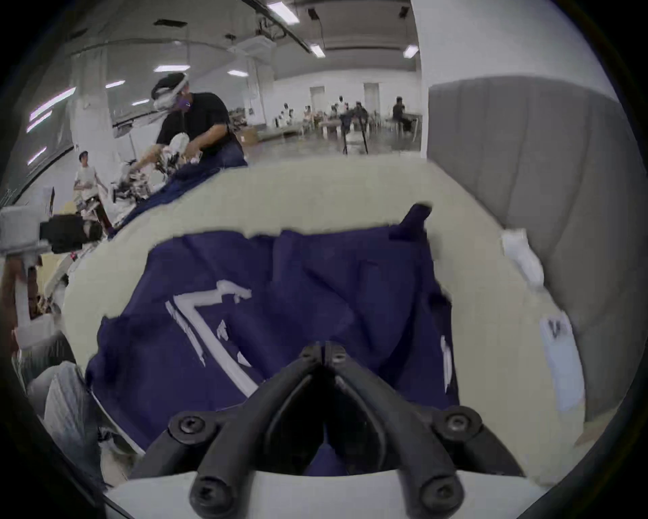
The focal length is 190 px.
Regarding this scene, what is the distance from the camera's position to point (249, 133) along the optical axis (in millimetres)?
5995

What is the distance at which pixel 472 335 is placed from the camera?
0.177 meters

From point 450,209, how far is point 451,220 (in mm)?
59

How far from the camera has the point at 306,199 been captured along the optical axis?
47.6 cm

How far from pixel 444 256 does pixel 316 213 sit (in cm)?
27.4

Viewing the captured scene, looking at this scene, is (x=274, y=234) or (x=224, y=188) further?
(x=224, y=188)

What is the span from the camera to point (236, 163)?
102.6cm

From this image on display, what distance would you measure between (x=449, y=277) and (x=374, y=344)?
0.162m

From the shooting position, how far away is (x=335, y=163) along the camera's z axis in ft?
2.397

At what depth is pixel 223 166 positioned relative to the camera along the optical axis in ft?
3.335

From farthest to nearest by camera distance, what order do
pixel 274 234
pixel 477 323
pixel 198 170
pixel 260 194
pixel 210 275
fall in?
pixel 198 170
pixel 260 194
pixel 274 234
pixel 210 275
pixel 477 323

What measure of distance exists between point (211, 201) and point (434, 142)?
0.932m

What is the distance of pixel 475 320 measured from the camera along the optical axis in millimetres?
190

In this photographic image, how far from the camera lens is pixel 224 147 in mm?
1051

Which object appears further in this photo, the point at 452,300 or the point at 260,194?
the point at 260,194

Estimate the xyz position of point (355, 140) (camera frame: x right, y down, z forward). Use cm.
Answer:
(47.2, -181.4, 253.4)

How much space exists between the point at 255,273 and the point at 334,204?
0.834ft

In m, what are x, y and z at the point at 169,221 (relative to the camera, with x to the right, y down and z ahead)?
(-0.549, -0.137, 0.530)

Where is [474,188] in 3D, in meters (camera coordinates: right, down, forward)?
(0.445, -0.213, 0.429)

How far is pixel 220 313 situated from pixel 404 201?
448mm

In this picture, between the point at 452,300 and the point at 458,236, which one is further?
the point at 458,236

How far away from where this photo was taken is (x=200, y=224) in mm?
457

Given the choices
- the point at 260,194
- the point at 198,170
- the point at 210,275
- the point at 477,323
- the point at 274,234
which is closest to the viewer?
the point at 477,323
